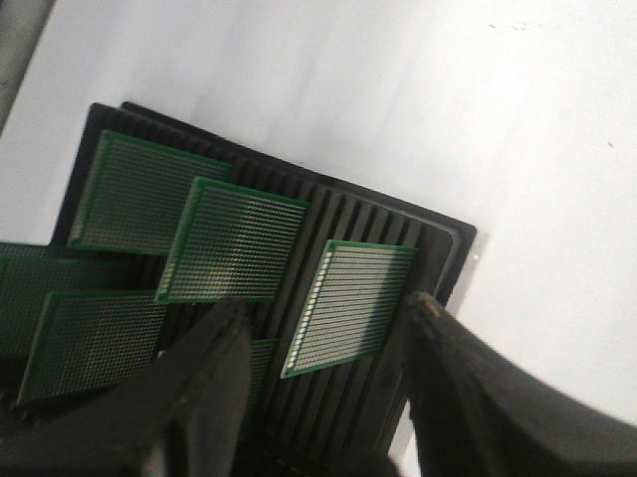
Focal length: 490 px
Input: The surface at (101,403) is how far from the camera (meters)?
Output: 0.076 m
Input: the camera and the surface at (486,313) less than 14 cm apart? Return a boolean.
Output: false
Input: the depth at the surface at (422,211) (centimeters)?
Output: 28.4 cm
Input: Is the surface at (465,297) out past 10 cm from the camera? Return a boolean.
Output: true
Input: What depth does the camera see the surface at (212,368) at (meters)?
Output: 0.088 m
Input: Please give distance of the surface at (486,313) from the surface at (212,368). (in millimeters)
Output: 211 mm
